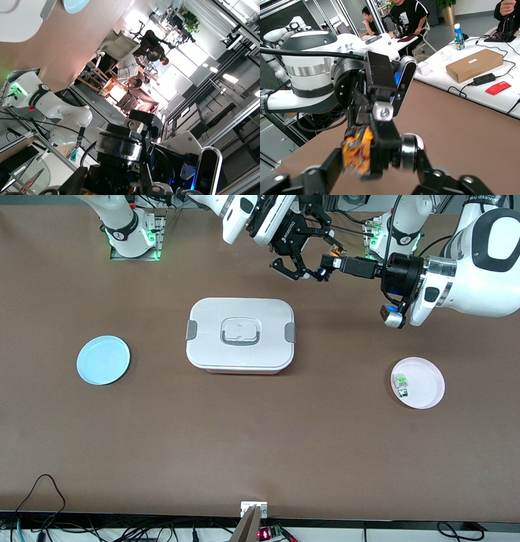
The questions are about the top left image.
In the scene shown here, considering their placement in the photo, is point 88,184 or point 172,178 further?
point 172,178

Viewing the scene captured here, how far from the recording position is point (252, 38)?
1.297 meters

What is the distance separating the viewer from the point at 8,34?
44.4cm

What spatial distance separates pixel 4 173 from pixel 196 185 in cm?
181.5

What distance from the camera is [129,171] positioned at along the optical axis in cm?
14.2

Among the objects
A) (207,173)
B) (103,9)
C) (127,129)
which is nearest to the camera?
(127,129)

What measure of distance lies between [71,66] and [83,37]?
25.9 cm

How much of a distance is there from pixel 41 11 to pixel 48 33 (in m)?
0.403

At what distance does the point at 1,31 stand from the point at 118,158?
44.9 cm

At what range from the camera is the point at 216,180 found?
266mm

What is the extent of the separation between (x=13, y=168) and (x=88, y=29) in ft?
4.482

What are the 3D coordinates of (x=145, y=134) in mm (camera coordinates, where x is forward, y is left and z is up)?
(261, -21, -52)

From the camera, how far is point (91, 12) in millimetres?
1047

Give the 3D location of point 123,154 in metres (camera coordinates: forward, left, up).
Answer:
(0.138, 0.005, -0.043)

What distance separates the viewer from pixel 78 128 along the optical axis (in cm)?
85.5

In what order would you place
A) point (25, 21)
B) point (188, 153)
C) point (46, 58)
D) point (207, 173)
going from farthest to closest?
point (46, 58) → point (25, 21) → point (188, 153) → point (207, 173)

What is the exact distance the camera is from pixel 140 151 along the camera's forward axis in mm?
152

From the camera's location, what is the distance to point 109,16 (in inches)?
51.01

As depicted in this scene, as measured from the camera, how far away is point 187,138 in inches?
15.00

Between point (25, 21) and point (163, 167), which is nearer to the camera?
point (163, 167)

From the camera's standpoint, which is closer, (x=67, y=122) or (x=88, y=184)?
(x=88, y=184)

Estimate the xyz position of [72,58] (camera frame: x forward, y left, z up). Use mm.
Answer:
(1281, 394, 263)

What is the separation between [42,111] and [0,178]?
1.135 m
